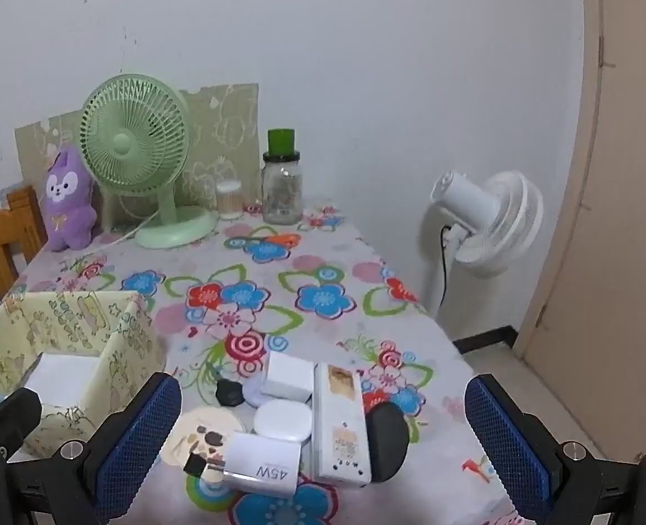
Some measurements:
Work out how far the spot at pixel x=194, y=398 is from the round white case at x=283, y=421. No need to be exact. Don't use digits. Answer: one hundred one millimetres
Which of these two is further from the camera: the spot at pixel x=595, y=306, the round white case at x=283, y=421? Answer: the spot at pixel x=595, y=306
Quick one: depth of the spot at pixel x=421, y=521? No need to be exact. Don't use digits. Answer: two hundred four millimetres
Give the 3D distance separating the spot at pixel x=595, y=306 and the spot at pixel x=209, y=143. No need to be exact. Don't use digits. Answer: one thousand two hundred eighty-nine millimetres
